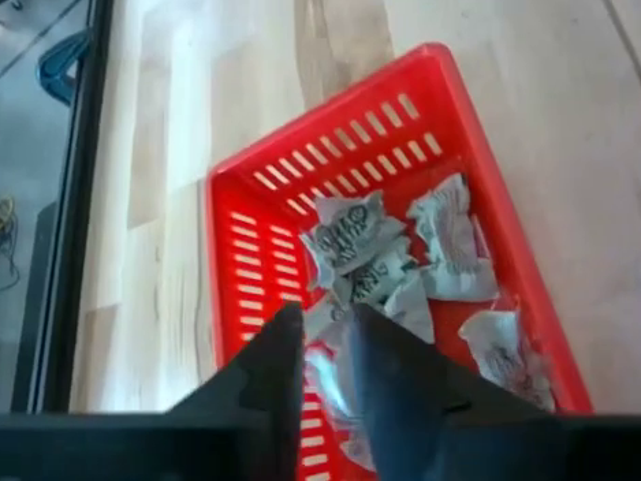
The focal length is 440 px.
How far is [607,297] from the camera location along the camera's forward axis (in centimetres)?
15.7

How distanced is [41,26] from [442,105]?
373.0 centimetres

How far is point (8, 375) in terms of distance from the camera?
196.2cm

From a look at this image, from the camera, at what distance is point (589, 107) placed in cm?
17.7

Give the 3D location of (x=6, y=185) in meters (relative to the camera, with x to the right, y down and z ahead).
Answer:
(-1.930, -0.341, 2.558)

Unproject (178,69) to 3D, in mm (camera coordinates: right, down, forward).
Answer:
(-112, -135, 340)

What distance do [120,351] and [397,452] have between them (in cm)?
25.9

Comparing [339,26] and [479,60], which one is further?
[339,26]

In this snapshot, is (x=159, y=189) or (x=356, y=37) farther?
(x=159, y=189)

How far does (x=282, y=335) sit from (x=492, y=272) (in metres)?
0.112

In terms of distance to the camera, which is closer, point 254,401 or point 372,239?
point 254,401

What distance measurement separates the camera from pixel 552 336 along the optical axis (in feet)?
0.370

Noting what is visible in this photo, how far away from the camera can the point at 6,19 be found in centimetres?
327.0

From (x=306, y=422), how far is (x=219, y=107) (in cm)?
21.4

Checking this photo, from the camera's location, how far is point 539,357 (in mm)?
144

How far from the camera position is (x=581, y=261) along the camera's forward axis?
16.3 centimetres

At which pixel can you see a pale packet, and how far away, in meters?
[327,384], 0.164 meters

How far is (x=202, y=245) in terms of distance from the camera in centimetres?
27.0
